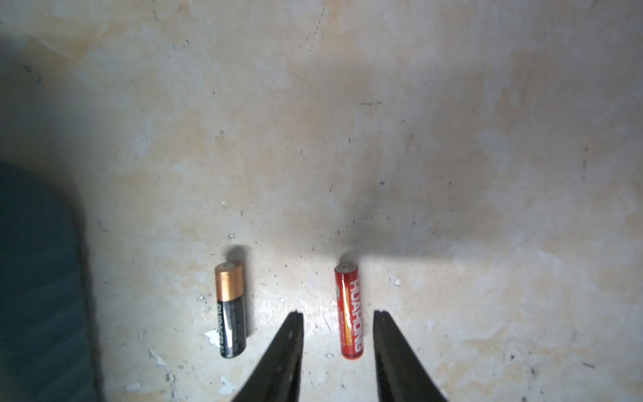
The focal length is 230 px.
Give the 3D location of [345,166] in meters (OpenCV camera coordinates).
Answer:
(0.011, -0.016, 0.127)

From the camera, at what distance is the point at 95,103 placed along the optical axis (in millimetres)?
125

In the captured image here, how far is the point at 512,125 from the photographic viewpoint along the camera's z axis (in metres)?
0.12

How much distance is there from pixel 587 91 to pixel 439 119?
0.08 meters

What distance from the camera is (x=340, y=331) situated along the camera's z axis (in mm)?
124

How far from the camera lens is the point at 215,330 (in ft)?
0.45

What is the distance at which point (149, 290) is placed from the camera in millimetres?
135

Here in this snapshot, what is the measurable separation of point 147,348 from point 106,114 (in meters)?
0.13

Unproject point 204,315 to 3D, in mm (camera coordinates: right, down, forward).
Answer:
(-74, 66, 136)

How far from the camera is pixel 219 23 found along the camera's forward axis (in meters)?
0.12

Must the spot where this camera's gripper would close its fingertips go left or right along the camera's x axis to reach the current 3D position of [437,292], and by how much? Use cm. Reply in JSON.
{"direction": "right", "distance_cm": 6.0}

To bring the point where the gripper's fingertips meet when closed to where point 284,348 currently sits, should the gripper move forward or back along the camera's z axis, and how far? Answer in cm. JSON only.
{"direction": "back", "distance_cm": 2.3}

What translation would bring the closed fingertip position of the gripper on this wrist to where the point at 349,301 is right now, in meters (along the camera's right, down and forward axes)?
(0.007, 0.001, 0.027)

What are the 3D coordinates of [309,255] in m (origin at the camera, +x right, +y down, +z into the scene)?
(-0.010, 0.032, 0.132)

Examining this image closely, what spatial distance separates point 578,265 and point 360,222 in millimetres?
129

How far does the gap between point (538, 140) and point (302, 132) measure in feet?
0.43

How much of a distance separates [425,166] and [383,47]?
0.210ft

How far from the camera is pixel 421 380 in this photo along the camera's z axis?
6.0cm

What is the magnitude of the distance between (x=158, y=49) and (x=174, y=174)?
6.3 cm

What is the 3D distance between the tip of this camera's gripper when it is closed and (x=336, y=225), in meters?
0.05

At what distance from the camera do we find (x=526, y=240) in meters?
0.13

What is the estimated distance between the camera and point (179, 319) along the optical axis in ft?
0.45
